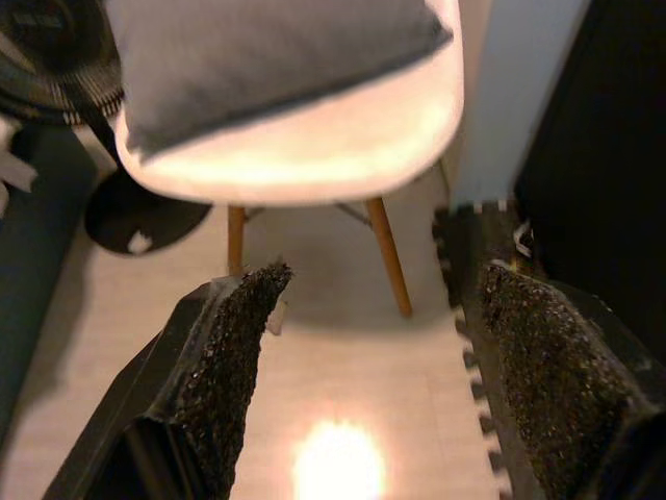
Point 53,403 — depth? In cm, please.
Point 53,403 appears at a camera distance of 84.1 cm.

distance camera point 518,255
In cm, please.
The photo places point 518,255 at a depth of 89.5 cm.

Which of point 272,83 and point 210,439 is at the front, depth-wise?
Point 272,83 and point 210,439 differ in depth, and the closer of them is point 210,439.

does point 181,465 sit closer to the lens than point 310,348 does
yes

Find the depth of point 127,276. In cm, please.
The depth of point 127,276 is 95.9 cm.

